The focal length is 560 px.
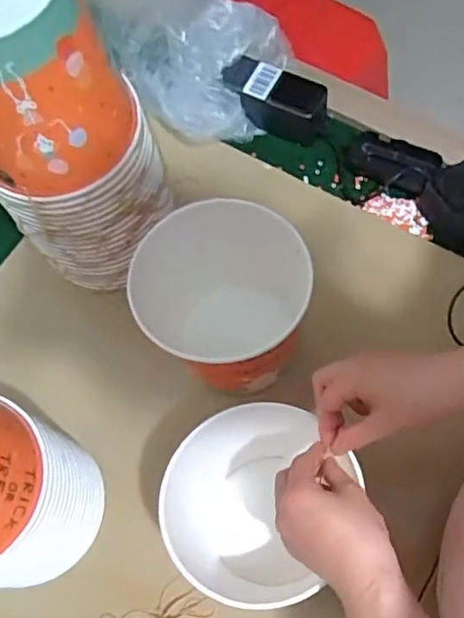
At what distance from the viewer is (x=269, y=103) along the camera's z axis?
2.419 feet

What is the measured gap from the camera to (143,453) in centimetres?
63.0

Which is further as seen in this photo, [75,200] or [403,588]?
[75,200]

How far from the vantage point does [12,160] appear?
52.9 centimetres

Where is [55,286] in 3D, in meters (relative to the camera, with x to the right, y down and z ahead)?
(-0.193, -0.015, 0.680)

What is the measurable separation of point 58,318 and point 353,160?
0.40 meters

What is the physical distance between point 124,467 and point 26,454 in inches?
7.31

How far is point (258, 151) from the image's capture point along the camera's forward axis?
0.77 m

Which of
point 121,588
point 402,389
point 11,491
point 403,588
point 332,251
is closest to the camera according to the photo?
point 403,588

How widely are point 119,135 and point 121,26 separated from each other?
0.27 metres

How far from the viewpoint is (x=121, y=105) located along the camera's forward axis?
548 mm

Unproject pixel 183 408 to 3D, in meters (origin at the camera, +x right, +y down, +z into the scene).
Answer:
(-0.055, 0.121, 0.656)

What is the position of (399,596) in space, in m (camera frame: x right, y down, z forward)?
(0.104, 0.179, 0.308)

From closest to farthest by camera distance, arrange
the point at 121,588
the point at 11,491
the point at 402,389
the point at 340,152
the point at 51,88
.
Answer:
the point at 402,389
the point at 11,491
the point at 51,88
the point at 121,588
the point at 340,152

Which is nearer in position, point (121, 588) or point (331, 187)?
point (121, 588)

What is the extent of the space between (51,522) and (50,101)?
360 millimetres

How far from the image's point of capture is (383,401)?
1.275 ft

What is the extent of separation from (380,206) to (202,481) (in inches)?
15.57

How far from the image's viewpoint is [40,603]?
20.66 inches

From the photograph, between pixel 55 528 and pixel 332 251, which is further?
pixel 332 251

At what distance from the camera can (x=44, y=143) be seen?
0.52 metres

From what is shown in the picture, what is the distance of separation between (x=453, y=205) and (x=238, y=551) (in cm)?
45.6

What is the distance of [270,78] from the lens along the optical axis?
0.75 m
